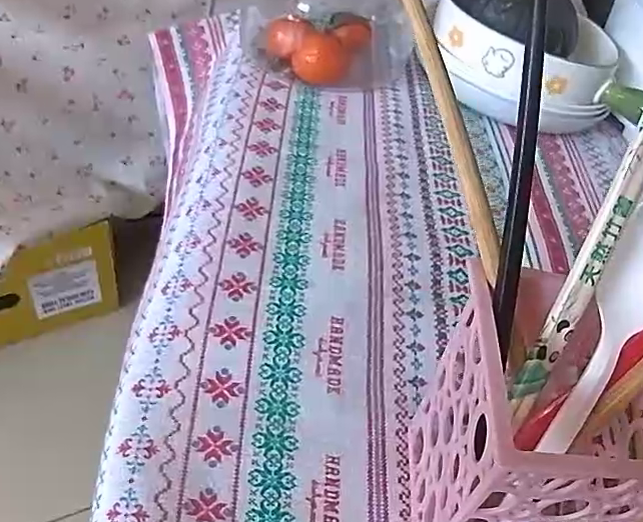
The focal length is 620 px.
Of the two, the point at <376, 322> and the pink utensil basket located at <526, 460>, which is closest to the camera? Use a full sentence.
The nearer to the camera, of the point at <376, 322> and the pink utensil basket located at <526, 460>, is the pink utensil basket located at <526, 460>.
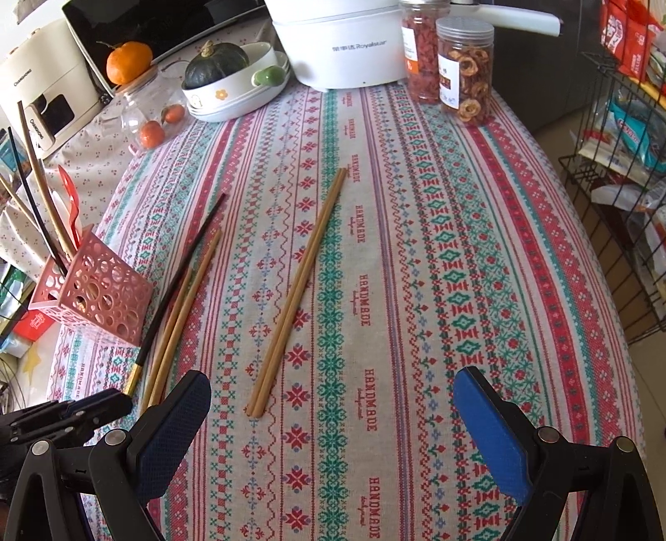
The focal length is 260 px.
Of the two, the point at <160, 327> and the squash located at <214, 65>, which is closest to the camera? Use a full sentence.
The nearer to the camera, of the point at <160, 327> and the squash located at <214, 65>, is the point at <160, 327>.
